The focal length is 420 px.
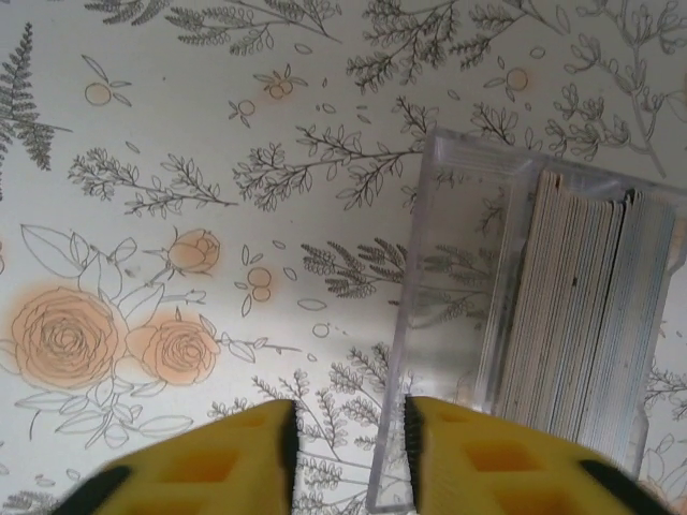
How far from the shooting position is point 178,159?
0.15m

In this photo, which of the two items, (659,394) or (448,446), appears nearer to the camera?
(448,446)

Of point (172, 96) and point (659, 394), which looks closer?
point (172, 96)

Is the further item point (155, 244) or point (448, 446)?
point (155, 244)

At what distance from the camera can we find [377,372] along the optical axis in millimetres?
174

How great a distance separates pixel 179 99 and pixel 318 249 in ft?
0.25

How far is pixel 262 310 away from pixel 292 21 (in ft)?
0.36

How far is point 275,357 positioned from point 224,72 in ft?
0.36

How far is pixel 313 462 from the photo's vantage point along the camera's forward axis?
6.85 inches

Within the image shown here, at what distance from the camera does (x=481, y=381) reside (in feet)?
0.59

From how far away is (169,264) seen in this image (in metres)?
0.16

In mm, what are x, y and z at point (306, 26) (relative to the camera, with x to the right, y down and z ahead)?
(-15, -86, 156)

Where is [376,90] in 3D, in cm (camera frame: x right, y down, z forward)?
(1.1, -6.4, 16.2)

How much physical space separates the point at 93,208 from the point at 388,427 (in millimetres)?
144

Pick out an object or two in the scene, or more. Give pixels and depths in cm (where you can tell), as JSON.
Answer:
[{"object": "thin plastic cards", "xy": [580, 311], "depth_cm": 18.4}, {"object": "clear plastic box", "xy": [451, 322]}]

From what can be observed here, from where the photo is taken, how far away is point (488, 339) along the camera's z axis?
17.9 cm

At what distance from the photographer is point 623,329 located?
0.19m

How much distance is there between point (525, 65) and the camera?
0.17m
